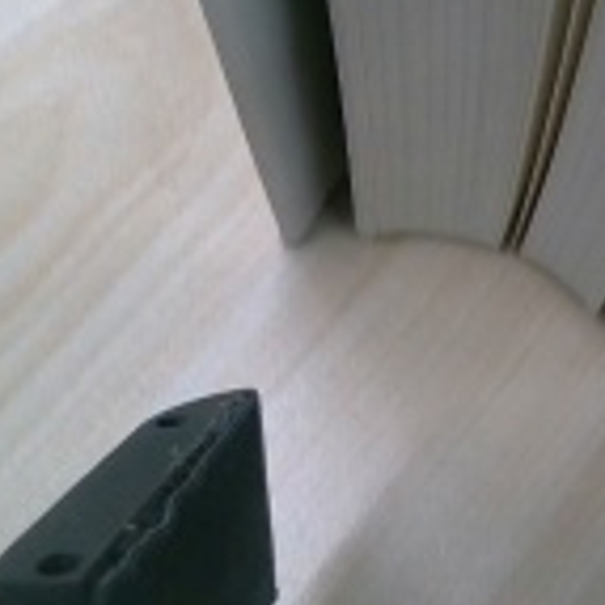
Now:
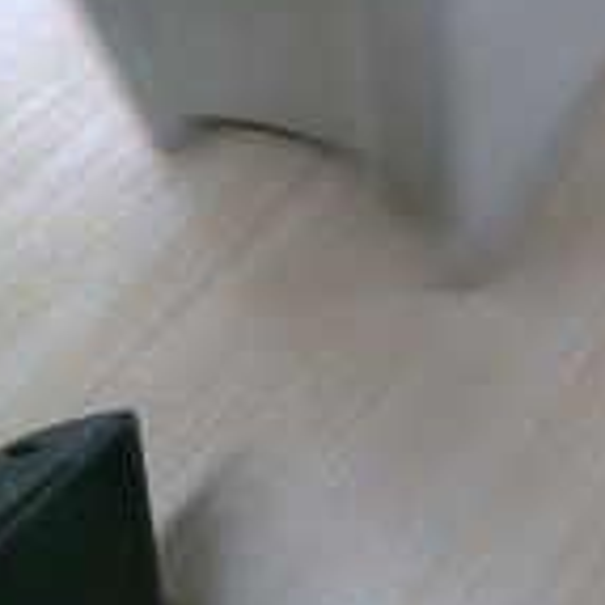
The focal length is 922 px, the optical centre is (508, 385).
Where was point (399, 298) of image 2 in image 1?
[456, 382]
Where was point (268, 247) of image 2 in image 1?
[347, 333]
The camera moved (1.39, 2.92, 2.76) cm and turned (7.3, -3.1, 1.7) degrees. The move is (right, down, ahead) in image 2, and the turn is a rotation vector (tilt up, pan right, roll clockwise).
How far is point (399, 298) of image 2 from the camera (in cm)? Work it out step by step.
In image 1: (456, 382)
Lens distortion: small
With the camera's turn undone = (456, 382) rotated by (-7.3, 3.1, -1.7) degrees = (507, 501)
Shift in y = 501 - 298 = 203 px
Pixels from centre = 501 - 385 = 116 px
Depth = (focal length * move down - pixels from centre * move ahead) / shift = (922 * 2.92 - 116 * 2.76) / 203 = (2692.24 - 320.16) / 203 = 2372.08 / 203 = 11.7 cm
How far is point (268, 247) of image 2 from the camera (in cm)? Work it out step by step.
In image 1: (347, 333)
Lens distortion: small
With the camera's turn undone = (347, 333) rotated by (-7.3, 3.1, -1.7) degrees = (398, 455)
Shift in y = 455 - 247 = 208 px
Pixels from centre = 455 - 385 = 70 px
Depth = (focal length * move down - pixels from centre * move ahead) / shift = (922 * 2.92 - 70 * 2.76) / 208 = (2692.24 - 193.2) / 208 = 2499.04 / 208 = 12.0 cm
